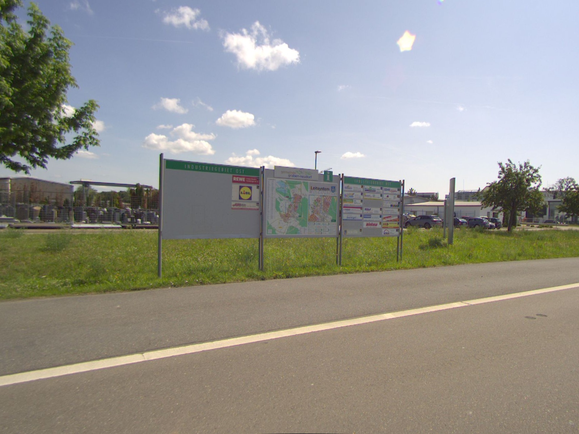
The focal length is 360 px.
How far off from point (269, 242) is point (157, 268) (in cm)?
459

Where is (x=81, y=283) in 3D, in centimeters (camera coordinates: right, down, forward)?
(-425, 131, 751)

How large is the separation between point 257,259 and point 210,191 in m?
2.16

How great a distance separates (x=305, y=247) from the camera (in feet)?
38.6

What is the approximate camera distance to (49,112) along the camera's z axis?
30.1ft

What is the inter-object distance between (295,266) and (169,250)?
3765 millimetres

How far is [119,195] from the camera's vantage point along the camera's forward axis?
2339 inches

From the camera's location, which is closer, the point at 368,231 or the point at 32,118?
the point at 32,118

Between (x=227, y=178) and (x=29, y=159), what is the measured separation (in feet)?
16.8

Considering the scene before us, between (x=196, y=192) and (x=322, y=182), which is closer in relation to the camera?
(x=196, y=192)

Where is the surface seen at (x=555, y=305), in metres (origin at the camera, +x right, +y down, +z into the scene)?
(4.85, 1.54, 6.27)

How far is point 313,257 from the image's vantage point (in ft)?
35.7

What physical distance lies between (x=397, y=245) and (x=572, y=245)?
11500 mm

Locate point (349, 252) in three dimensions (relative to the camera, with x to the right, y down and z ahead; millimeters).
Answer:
(2089, 1172, 12210)

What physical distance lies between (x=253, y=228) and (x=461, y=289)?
527cm

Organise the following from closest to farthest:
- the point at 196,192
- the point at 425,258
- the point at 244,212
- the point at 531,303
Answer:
the point at 531,303
the point at 196,192
the point at 244,212
the point at 425,258

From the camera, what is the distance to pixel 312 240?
13492 mm

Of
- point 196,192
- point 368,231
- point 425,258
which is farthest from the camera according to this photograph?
point 425,258

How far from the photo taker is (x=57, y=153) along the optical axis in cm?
983

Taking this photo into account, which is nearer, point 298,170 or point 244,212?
point 244,212

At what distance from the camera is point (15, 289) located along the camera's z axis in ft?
22.7

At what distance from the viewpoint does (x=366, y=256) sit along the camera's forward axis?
1169 cm

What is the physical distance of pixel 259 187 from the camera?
955cm
